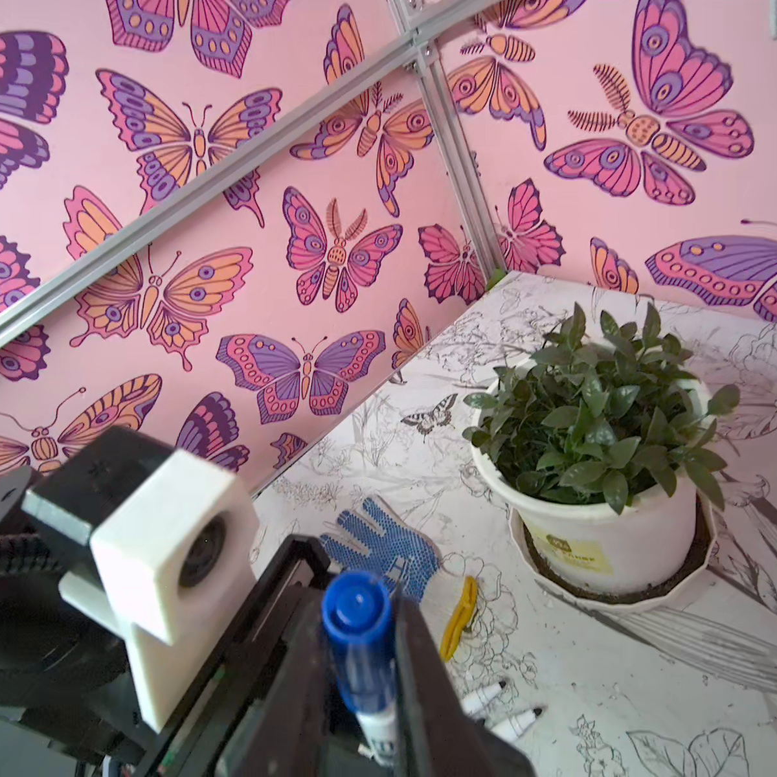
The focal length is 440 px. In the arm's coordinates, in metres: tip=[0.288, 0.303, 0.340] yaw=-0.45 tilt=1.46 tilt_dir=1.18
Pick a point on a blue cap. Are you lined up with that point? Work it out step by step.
Blue cap: at (355, 600)
Going straight down, the gripper lands: below the picture
Gap right in the picture ≈ 0.007 m
Gap up in the picture ≈ -0.003 m
Picture right, in the arm's axes = (cos(yaw), sin(yaw)) = (cos(-0.45), sin(-0.45)) = (0.900, -0.435)
Picture up, in the arm's axes = (-sin(yaw), cos(yaw)) = (0.435, 0.900)
Move = gap right · picture right + gap up · picture up = 0.007 · (0.900, -0.435) + (-0.003) · (0.435, 0.900) = (0.005, -0.006) m
Target = tip + move = (0.288, 0.303) + (0.005, -0.006) = (0.293, 0.297) m
Length of the move = √(0.005² + (-0.006)²) = 0.008 m
Lined up (within 0.02 m)? 0.008 < 0.02, so yes
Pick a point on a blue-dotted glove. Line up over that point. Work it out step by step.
Blue-dotted glove: at (398, 554)
Going straight down, the gripper lands: below the picture
Gap right in the picture ≈ -0.109 m
Gap up in the picture ≈ 0.252 m
Picture right, in the arm's axes = (cos(yaw), sin(yaw)) = (cos(-0.45), sin(-0.45)) = (0.900, -0.435)
Picture up, in the arm's axes = (-sin(yaw), cos(yaw)) = (0.435, 0.900)
Move = gap right · picture right + gap up · picture up = -0.109 · (0.900, -0.435) + 0.252 · (0.435, 0.900) = (0.012, 0.274) m
Target = tip + move = (0.288, 0.303) + (0.012, 0.274) = (0.300, 0.577) m
Length of the move = √(0.012² + 0.274²) = 0.274 m
Lined up before moving (within 0.02 m)? 0.274 ≥ 0.02, so no
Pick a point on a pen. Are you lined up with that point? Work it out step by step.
Pen: at (519, 726)
Going straight down, the gripper lands: below the picture
Gap right in the picture ≈ -0.026 m
Gap up in the picture ≈ 0.085 m
Picture right, in the arm's axes = (cos(yaw), sin(yaw)) = (cos(-0.45), sin(-0.45)) = (0.900, -0.435)
Picture up, in the arm's axes = (-sin(yaw), cos(yaw)) = (0.435, 0.900)
Move = gap right · picture right + gap up · picture up = -0.026 · (0.900, -0.435) + 0.085 · (0.435, 0.900) = (0.014, 0.088) m
Target = tip + move = (0.288, 0.303) + (0.014, 0.088) = (0.302, 0.391) m
Length of the move = √(0.014² + 0.088²) = 0.089 m
Lined up (within 0.02 m)? 0.089 ≥ 0.02, so no
